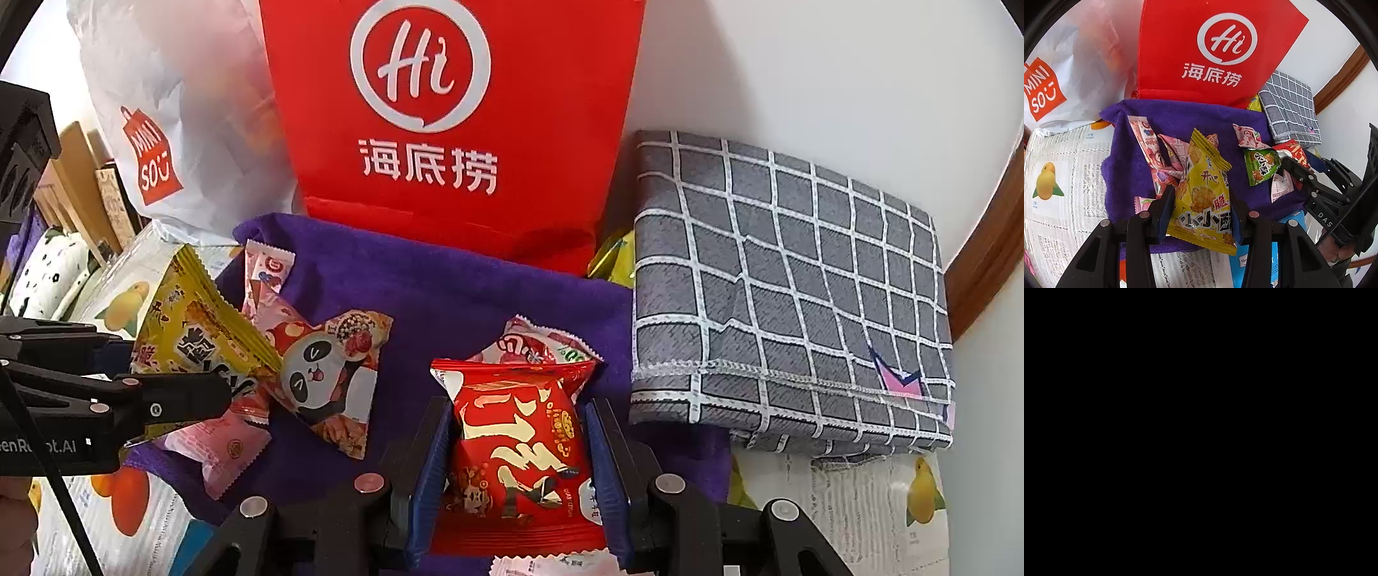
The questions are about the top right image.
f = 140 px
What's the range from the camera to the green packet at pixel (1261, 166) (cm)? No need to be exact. about 21 centimetres
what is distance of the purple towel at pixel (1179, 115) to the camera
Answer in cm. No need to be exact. about 22 centimetres
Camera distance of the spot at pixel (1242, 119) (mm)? about 257 millimetres
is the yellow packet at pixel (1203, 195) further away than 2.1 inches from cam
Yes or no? yes
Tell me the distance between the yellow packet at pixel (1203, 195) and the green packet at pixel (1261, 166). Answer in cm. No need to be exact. about 17 centimetres
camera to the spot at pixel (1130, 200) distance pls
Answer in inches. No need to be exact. about 6 inches
